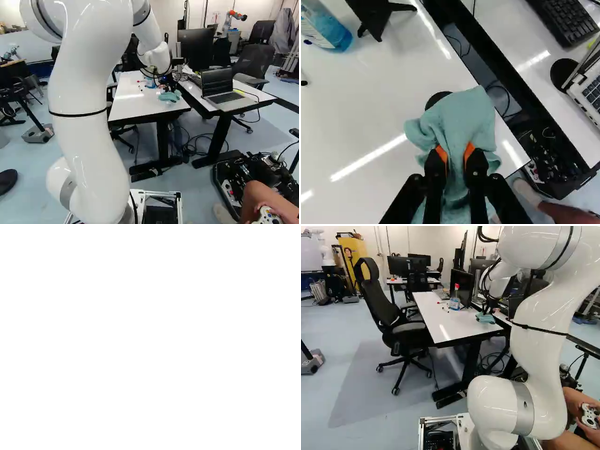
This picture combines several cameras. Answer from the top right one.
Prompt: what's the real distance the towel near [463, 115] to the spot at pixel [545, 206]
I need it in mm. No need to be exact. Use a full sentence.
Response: The actual distance between the towel near [463, 115] and the spot at pixel [545, 206] is close to 1016 millimetres.

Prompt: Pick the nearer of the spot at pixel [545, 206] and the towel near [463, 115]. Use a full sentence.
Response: Looking at the spot at pixel [545, 206] and the towel near [463, 115], what sits nearer the lens is the towel near [463, 115].

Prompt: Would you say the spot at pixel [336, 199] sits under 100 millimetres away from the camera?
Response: No.

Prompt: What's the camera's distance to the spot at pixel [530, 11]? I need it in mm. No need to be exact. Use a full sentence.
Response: From the lens, the spot at pixel [530, 11] is about 329 millimetres away.

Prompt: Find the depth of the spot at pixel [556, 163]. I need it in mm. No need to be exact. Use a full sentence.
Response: The depth of the spot at pixel [556, 163] is 787 millimetres.

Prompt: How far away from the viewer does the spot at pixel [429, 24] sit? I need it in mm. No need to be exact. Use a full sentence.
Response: The spot at pixel [429, 24] has a depth from the camera of 332 millimetres.

